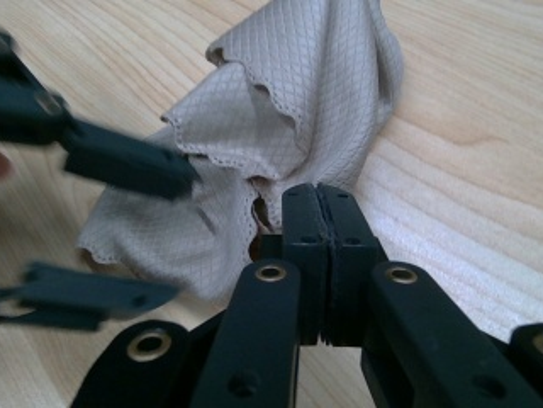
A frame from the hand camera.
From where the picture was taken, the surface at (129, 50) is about 20.4 centimetres away.
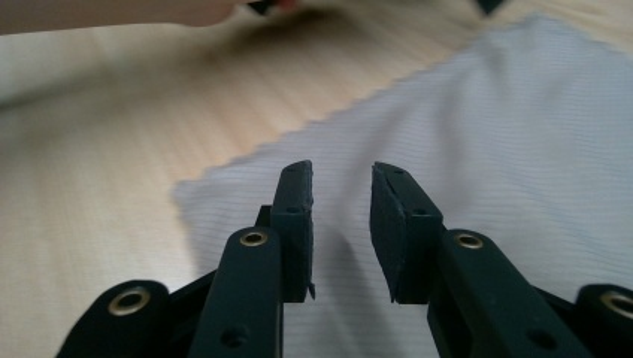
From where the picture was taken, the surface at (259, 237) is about 7.0 centimetres away.
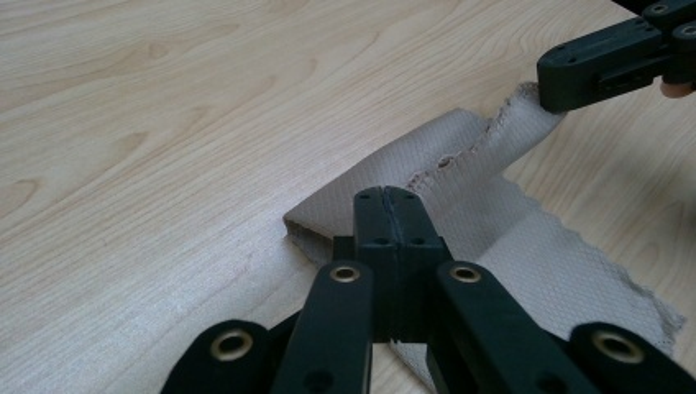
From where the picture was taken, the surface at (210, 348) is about 5.7 centimetres away.
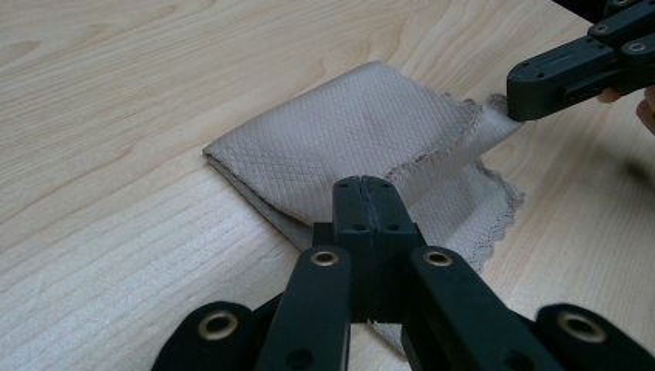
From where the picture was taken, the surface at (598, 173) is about 22.7 centimetres away.
